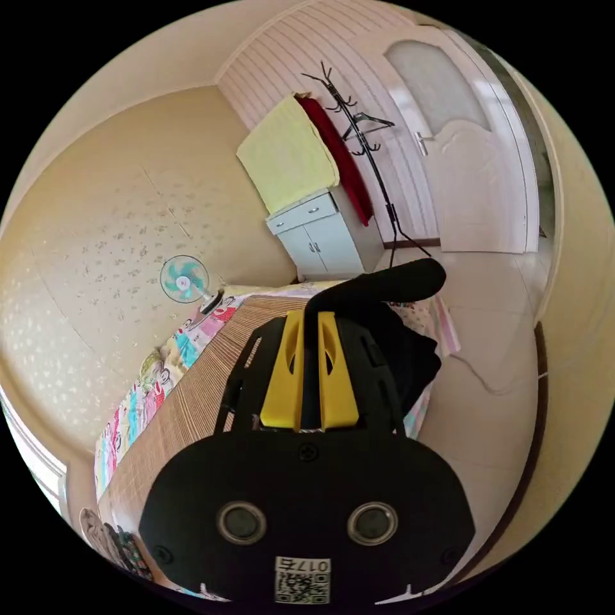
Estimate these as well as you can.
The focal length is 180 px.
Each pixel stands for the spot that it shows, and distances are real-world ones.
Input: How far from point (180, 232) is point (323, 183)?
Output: about 108 centimeters
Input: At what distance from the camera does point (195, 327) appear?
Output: about 100 centimeters
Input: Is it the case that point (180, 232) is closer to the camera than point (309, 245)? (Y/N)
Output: Y
